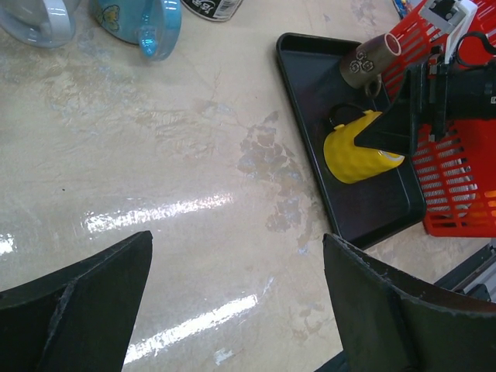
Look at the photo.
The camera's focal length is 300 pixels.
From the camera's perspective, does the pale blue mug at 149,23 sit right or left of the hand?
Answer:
left
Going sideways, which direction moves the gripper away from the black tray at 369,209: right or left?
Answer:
left
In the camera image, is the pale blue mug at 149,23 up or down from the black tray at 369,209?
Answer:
up
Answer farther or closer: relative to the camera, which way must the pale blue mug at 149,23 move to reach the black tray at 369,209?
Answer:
farther
